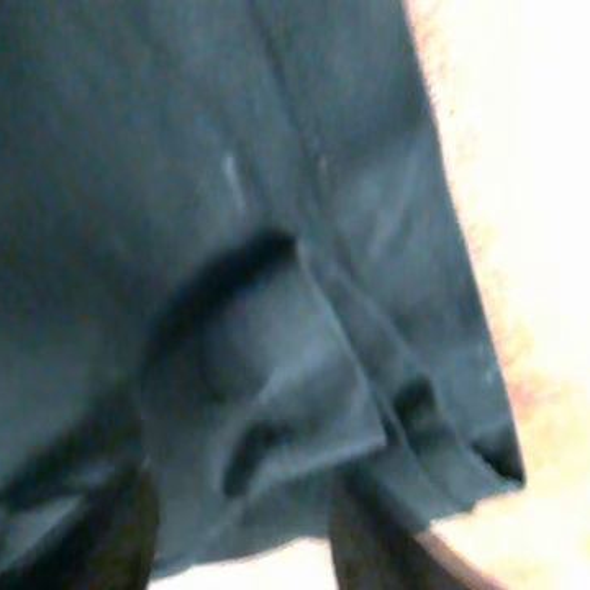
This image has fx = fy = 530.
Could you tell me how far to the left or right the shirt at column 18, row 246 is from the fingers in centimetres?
5.3 cm left
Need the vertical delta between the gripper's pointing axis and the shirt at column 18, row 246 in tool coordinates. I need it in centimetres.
2.9 cm up
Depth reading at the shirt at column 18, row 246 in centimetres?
roughly 12.6 cm
